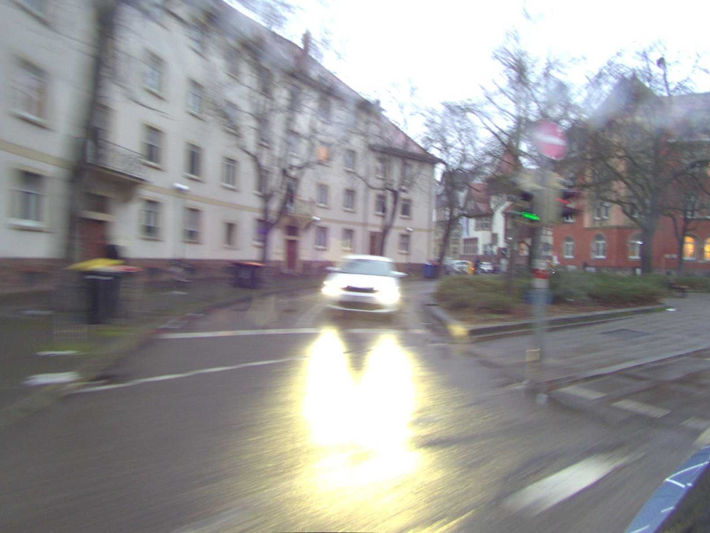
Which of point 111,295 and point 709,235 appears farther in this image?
point 709,235

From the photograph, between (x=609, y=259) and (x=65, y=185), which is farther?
(x=609, y=259)

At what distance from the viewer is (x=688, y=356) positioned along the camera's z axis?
8.19 m

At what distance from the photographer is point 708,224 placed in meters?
45.0

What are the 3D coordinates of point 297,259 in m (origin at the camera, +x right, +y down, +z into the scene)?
(-4.03, -0.46, 30.31)

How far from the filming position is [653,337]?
10003 millimetres

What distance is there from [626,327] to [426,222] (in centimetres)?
2963

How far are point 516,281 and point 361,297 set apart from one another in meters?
8.90

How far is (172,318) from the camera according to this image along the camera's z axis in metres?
9.75

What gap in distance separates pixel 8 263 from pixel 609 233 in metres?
50.6

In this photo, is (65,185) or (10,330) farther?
(65,185)

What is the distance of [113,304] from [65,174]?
325 cm

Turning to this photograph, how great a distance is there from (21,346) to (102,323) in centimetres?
207

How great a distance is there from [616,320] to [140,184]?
53.9ft

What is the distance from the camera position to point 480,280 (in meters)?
18.2

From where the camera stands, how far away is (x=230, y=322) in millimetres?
9883

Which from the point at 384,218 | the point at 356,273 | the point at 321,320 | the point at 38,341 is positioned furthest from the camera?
the point at 384,218

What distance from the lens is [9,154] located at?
454 inches

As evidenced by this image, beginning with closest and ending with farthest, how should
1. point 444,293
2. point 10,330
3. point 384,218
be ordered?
point 10,330 < point 444,293 < point 384,218

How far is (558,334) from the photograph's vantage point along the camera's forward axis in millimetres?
10014

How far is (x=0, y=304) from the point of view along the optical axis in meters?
9.65

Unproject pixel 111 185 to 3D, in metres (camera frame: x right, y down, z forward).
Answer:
(-9.20, -2.94, 16.04)

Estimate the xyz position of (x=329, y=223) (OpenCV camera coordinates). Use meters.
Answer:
(-1.98, -3.11, 32.70)
